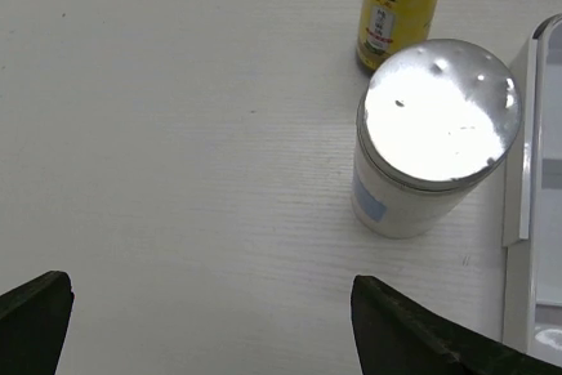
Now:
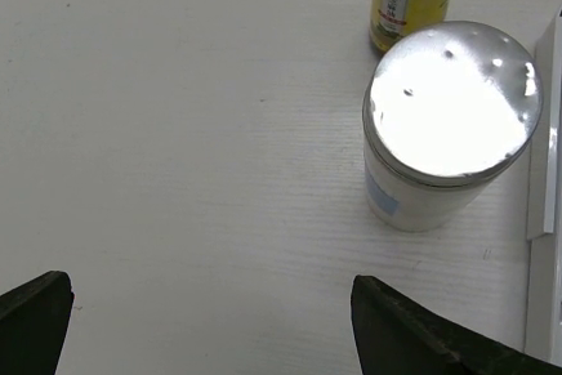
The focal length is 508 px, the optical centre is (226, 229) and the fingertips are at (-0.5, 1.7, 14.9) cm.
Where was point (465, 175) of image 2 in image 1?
[453, 180]
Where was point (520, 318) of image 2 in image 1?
[497, 322]
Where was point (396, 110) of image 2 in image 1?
[387, 119]
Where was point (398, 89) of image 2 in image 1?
[391, 100]
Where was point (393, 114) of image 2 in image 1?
[385, 123]
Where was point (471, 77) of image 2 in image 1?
[457, 91]
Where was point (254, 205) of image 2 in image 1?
[245, 212]
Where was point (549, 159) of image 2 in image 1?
[524, 170]
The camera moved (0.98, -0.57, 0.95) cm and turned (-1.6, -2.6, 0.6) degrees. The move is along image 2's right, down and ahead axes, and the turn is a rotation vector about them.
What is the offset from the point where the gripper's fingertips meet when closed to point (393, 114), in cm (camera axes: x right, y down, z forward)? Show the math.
Same point in image 1: (385, 123)
Lens distortion: small
Corrected for the turn = (385, 123) rotated by (1.6, 2.6, -0.6) degrees = (411, 105)
Disparity in x = 411 - 393 = 18 px
Pixels from centre = 411 - 226 = 185 px
Depth = (focal length · move right - pixels from centre · move ahead) / disparity = (508 · 0.98 - 185 · 0.95) / 18 = (497.84 - 175.75) / 18 = 322.09 / 18 = 17.9 cm
Right of the camera = (x - centre x) · depth / focal length = (393 - 226) · 17.9 / 508 = 5.9 cm
Down from the camera = (y - centre y) · depth / focal length = (114 - 229) · 17.9 / 508 = -4.1 cm
Offset = (right, down, depth) - fingertips = (5.9, -4.1, 17.9) - (-0.5, 1.7, 14.9) = (6.4, -5.8, 3.0) cm
Between the fingers? no
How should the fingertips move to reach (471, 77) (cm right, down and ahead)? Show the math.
Same point in image 1: (457, 91)
Lens distortion: small
Corrected for the turn = (457, 91) rotated by (1.6, 2.6, -0.6) degrees = (486, 70)
Disparity in x = 486 - 471 = 15 px
Pixels from centre = 486 - 226 = 260 px
Depth = (focal length · move right - pixels from centre · move ahead) / disparity = (508 · 0.98 - 260 · 0.95) / 15 = (497.84 - 247) / 15 = 250.84 / 15 = 16.7 cm
Right of the camera = (x - centre x) · depth / focal length = (471 - 226) · 16.7 / 508 = 8.1 cm
Down from the camera = (y - centre y) · depth / focal length = (77 - 229) · 16.7 / 508 = -5.0 cm
Offset = (right, down, depth) - fingertips = (8.1, -5.0, 16.7) - (-0.5, 1.7, 14.9) = (8.6, -6.7, 1.8) cm
Between the fingers? no
